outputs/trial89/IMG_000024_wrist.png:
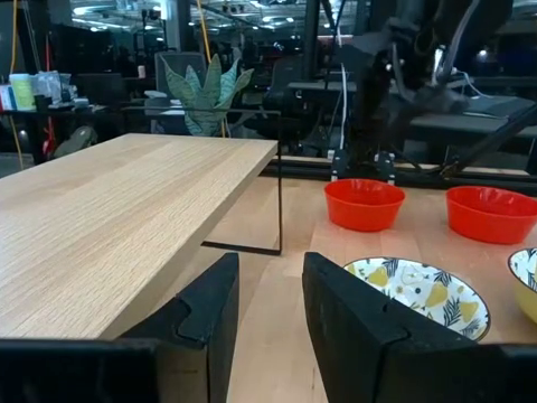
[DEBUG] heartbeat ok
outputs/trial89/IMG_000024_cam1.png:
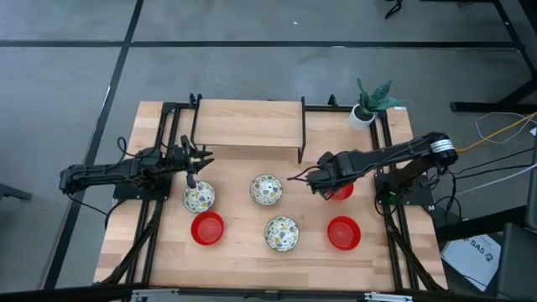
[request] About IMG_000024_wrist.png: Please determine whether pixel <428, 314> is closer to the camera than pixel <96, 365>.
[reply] No.
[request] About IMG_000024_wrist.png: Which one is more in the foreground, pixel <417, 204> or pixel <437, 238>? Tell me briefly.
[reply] Comparing pixel <417, 204> with pixel <437, 238>, the nearer to the camera is pixel <437, 238>.
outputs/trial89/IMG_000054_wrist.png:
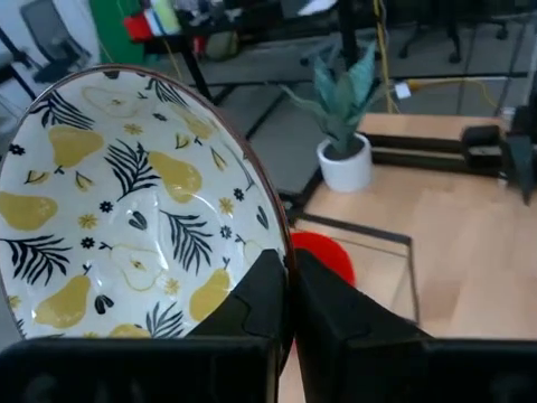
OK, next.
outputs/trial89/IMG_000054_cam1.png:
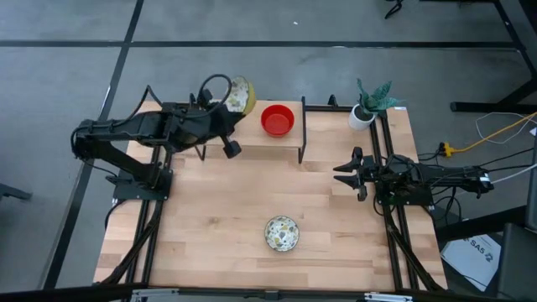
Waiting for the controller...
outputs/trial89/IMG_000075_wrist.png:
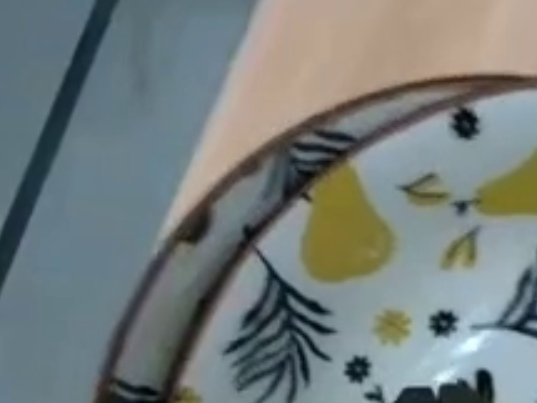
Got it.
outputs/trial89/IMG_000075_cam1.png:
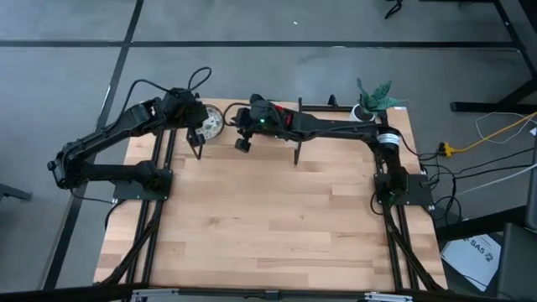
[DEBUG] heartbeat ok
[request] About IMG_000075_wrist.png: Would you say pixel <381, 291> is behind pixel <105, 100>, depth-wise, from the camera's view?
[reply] No.
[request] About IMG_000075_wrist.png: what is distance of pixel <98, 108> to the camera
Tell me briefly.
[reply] The camera sees pixel <98, 108> at a depth of 69.9 inches.
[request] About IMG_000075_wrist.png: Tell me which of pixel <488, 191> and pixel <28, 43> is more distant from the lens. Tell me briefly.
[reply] Of the two, pixel <488, 191> and pixel <28, 43>, the farther is pixel <28, 43>.
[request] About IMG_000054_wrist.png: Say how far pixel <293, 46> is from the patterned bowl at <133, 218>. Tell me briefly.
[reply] The 3D distance between pixel <293, 46> and the patterned bowl at <133, 218> comes to 159.0 inches.
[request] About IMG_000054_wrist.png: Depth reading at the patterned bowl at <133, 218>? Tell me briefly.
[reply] From the lens, the patterned bowl at <133, 218> is about 6.1 inches away.
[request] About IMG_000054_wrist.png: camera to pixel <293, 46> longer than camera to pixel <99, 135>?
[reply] Yes.
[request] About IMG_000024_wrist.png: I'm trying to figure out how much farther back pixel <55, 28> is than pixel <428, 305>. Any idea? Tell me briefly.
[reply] Taking pixel <428, 305> as the reference, pixel <55, 28> is farther away by 104.3 inches.
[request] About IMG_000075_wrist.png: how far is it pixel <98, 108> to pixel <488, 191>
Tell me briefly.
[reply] From pixel <98, 108> to pixel <488, 191> it is 66.9 inches.
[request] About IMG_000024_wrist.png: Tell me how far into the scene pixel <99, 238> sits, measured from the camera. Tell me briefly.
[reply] The distance from the camera to pixel <99, 238> is 7.9 inches.
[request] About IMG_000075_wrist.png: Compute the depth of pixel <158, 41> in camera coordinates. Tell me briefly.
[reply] In camera coordinates, pixel <158, 41> has a depth of 69.4 inches.
